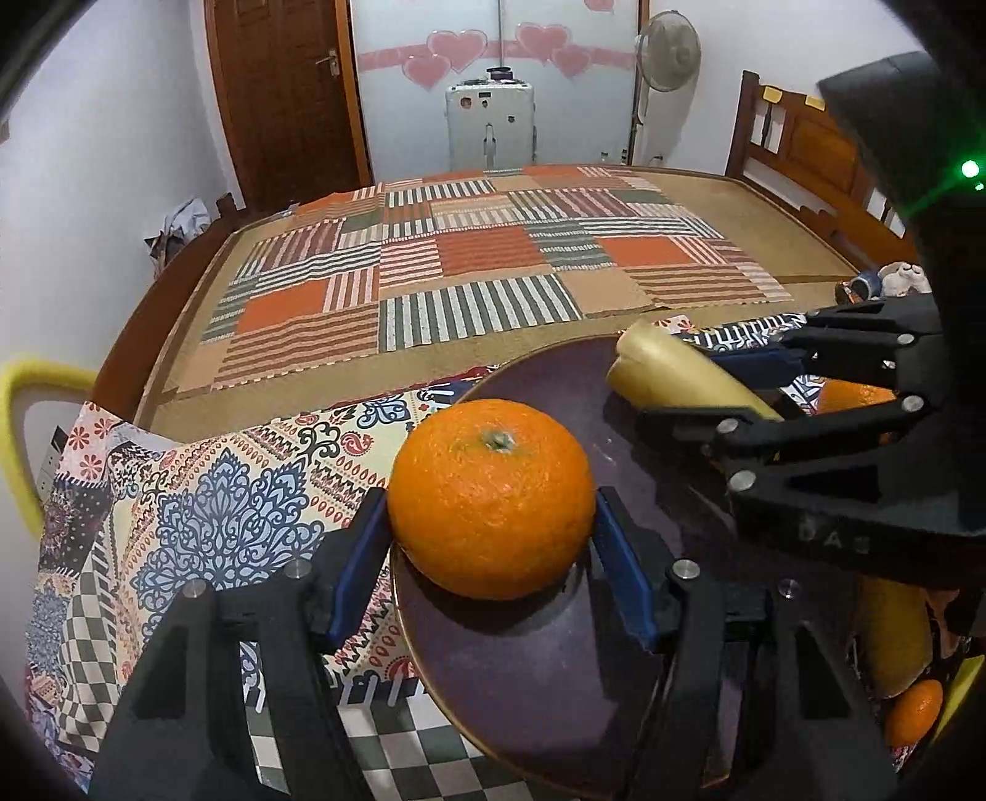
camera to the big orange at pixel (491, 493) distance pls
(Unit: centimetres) 9.1 centimetres from the camera.
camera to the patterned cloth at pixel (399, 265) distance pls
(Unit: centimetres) 64.2 centimetres from the camera.
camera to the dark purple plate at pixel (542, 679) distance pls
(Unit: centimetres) 9.7 centimetres from the camera.
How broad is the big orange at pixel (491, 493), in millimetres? Somewhere near 58 millimetres.
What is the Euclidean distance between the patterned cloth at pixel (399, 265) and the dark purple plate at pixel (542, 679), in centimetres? Around 66.4 centimetres.
